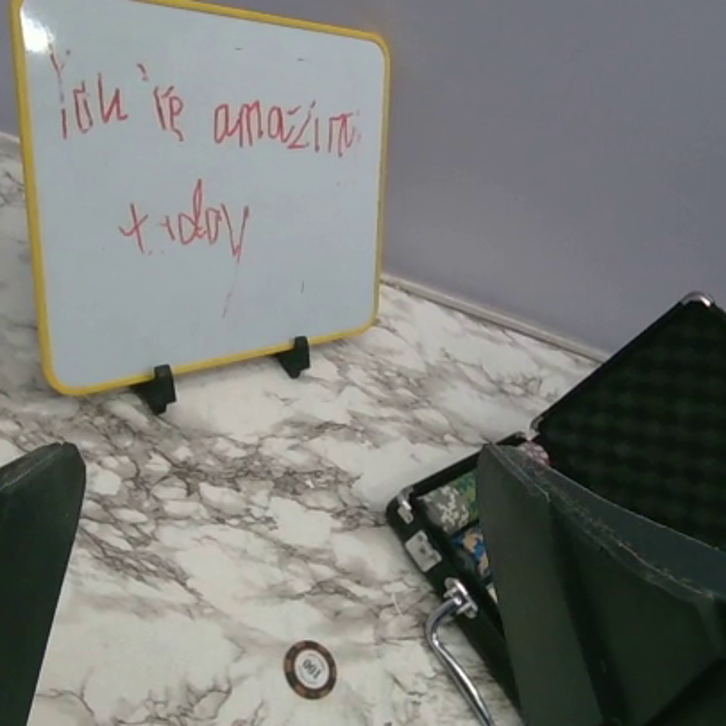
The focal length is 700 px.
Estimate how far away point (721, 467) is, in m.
0.625
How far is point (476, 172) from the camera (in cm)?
76.3
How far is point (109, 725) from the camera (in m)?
0.413
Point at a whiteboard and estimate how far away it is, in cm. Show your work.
Location: (206, 142)
Opposite edges: (196, 5), (227, 361)
Size in pixels = sqrt((227 - 196)^2 + (361 - 5)^2) = 357 px
Real size: about 27.7 cm
Distance = focal length * real size / size in pixels = 700 * 27.7 / 357 = 54.3 cm
